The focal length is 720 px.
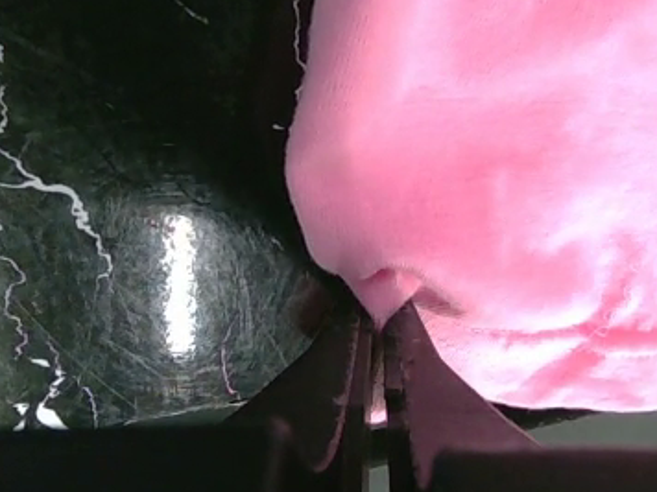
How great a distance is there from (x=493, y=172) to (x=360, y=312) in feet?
0.125

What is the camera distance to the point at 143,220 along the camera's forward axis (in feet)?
0.415

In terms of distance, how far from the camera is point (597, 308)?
0.170m

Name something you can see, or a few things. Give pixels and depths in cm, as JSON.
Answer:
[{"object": "pink cloth", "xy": [609, 54], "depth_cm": 12.3}]

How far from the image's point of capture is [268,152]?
0.410 ft

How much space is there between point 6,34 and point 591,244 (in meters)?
0.119

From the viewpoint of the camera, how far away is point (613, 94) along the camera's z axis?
0.130m

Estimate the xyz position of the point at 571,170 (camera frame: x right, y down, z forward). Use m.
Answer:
(0.048, -0.015, 0.140)

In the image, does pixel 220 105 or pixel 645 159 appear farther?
pixel 645 159

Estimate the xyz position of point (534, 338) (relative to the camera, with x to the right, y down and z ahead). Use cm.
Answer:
(4.9, 2.2, 16.9)

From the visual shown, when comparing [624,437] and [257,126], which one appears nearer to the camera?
[257,126]

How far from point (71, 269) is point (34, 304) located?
0.010 meters

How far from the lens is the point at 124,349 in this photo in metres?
0.147

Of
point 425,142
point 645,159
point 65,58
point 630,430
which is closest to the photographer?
point 65,58

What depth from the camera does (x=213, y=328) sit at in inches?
5.96

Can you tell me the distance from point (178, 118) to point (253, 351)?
0.063 metres

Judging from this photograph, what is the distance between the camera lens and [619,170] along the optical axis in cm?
14.4

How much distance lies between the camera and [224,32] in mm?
107
